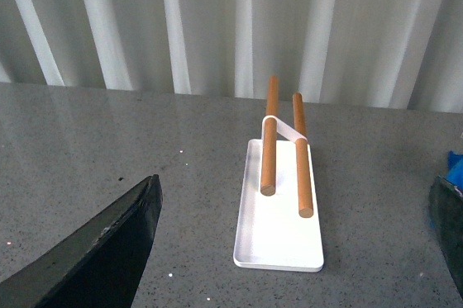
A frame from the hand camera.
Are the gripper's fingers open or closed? They are open.
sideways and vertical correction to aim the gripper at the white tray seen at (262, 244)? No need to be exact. 0 in left; 11 in down.
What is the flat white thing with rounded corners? It looks like a shallow tray.
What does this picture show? Two brown rods joined by a pale band rest on a white tray on a dark grey speckled surface, with a pale ridged backdrop behind, part of something blue at the right edge and black gripper fingers on both sides.
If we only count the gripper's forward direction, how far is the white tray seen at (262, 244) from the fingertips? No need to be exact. About 8 in.
